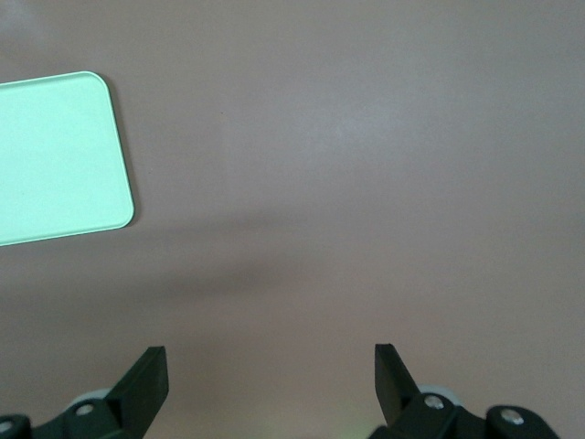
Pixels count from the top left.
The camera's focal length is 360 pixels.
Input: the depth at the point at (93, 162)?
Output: 61cm, roughly.
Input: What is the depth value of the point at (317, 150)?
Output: The point at (317, 150) sits about 60cm away.
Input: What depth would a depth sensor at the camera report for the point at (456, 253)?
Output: Somewhere near 63cm.
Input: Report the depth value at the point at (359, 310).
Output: Its depth is about 64cm.
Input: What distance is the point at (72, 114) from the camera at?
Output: About 59cm from the camera.
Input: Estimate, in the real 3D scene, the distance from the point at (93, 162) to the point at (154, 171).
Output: About 11cm, straight-line.
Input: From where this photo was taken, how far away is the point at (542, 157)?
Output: Somewhere near 60cm.
